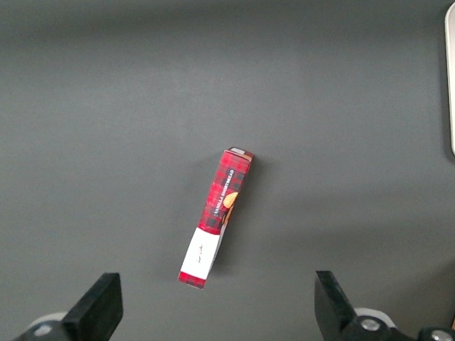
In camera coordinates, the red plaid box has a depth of 488 mm.
